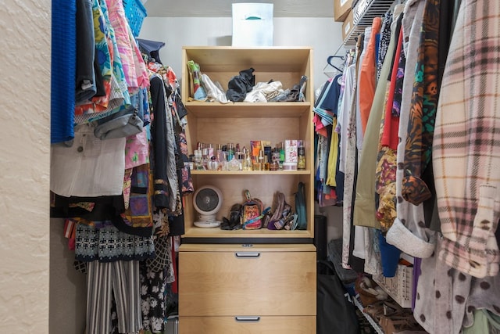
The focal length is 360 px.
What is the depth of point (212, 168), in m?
2.39
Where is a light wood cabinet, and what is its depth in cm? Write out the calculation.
Position in the image: (250, 130)
Edges: (250, 48), (251, 236)
Size in pixels = sqrt((251 - 250)^2 + (236 - 48)^2) = 188 px
Real size: about 136.3 cm
Distance = focal length * real size / size in pixels = 360 * 136.3 / 188 = 261.0 cm
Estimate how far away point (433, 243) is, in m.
1.09
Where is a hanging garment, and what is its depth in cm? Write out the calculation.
Position in the image: (349, 166)
Edges: (344, 267), (361, 34)
Size in pixels = sqrt((361 - 344)^2 + (267 - 34)^2) = 234 px
Real size: about 105.7 cm
Distance = focal length * real size / size in pixels = 360 * 105.7 / 234 = 162.6 cm
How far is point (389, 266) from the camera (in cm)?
135.6
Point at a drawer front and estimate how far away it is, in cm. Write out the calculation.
Position in the image: (246, 284)
Edges: (179, 284), (315, 282)
Size in pixels = sqrt((315 - 179)^2 + (284 - 282)^2) = 136 px
Real size: about 81.3 cm
Distance = focal length * real size / size in pixels = 360 * 81.3 / 136 = 215.2 cm
